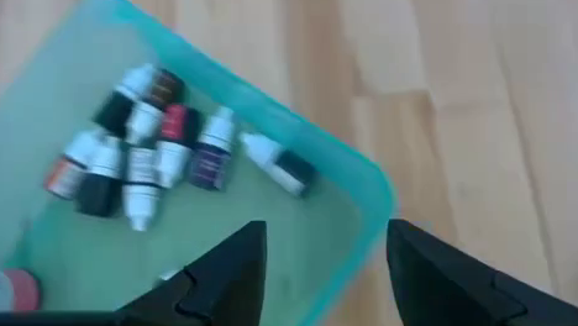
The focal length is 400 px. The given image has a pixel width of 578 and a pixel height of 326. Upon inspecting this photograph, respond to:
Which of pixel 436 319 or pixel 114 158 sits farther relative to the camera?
pixel 114 158

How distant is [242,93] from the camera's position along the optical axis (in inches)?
7.39

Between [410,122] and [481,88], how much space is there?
0.149ft

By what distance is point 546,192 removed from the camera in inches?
8.31

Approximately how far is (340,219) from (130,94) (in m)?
0.144

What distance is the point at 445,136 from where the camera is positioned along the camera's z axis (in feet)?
0.742

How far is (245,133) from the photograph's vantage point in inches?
9.14

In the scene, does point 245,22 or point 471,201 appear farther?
point 245,22

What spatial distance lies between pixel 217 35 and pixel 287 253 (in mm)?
147

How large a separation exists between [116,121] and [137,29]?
58 mm

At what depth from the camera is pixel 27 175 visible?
0.242 meters

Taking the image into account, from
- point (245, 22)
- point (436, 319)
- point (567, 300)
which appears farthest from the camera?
point (245, 22)

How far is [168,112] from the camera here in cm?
23.6

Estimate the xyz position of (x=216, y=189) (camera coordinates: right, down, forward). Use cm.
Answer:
(-4.1, 1.5, 23.0)

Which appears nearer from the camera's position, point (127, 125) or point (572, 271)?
point (572, 271)

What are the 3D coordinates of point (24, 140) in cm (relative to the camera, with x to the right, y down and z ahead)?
(-14.8, -1.3, 22.4)

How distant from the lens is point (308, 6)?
0.848ft

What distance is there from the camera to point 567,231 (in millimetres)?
205

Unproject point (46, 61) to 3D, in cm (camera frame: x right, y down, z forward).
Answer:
(-12.3, -5.1, 20.3)

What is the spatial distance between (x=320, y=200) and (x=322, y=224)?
13 millimetres

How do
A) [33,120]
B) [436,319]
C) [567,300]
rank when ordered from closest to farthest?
[436,319] → [567,300] → [33,120]

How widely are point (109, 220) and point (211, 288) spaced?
0.655 ft

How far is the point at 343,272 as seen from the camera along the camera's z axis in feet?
0.700
